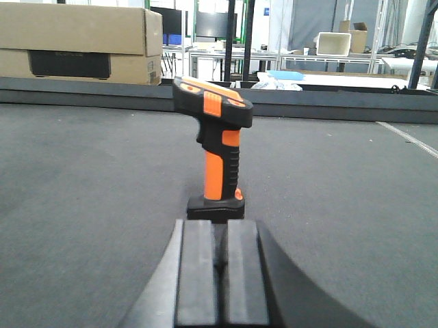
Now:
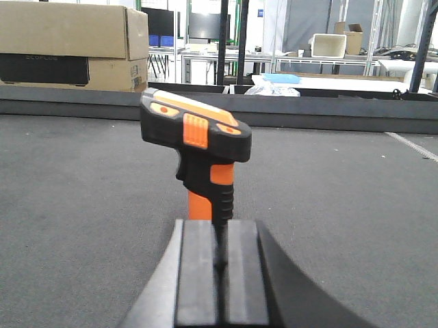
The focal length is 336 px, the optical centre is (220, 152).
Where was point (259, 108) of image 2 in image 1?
[263, 100]
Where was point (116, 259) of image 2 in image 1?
[148, 207]
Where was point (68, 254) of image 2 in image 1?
[111, 203]
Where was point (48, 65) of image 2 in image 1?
[74, 61]
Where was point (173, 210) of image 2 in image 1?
[189, 177]
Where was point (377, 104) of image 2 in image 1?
[369, 96]
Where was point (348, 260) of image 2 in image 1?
[328, 211]
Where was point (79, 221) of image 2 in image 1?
[115, 183]
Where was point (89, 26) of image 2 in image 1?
[111, 26]
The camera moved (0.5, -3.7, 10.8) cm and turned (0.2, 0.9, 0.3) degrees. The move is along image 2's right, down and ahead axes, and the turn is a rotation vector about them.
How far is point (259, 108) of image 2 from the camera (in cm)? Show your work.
Same point in image 1: (263, 100)
Lens distortion: small
Corrected for the turn = (263, 100) rotated by (-0.2, -0.9, -0.3) degrees = (257, 101)
Disparity in y = 101 - 108 = -7 px, too small to triangulate
Depth by eye ~ 94.3 cm
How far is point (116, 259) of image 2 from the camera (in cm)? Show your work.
Same point in image 1: (148, 207)
Lens distortion: small
Corrected for the turn = (148, 207) rotated by (-0.2, -0.9, -0.3) degrees = (143, 209)
Disparity in y = 209 - 259 = -50 px
Pixels from centre = 209 - 152 = 57 px
Depth = (focal length * move down - pixels from centre * move ahead) / disparity = (336 * (-3.7) - 57 * 10.8) / (-50) = (-1243.2 - 615.6) / (-50) = -1858.8 / (-50) = 37.2 cm
